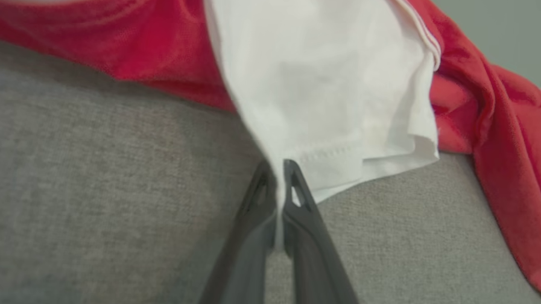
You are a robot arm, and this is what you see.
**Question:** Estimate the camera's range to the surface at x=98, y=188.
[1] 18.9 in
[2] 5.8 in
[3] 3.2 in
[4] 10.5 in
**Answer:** [3] 3.2 in

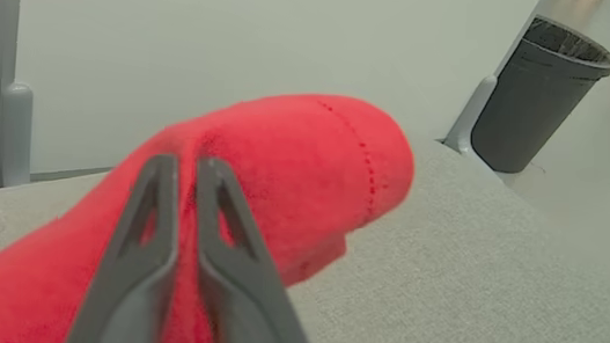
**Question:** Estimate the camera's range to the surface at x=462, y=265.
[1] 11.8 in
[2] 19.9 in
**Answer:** [2] 19.9 in

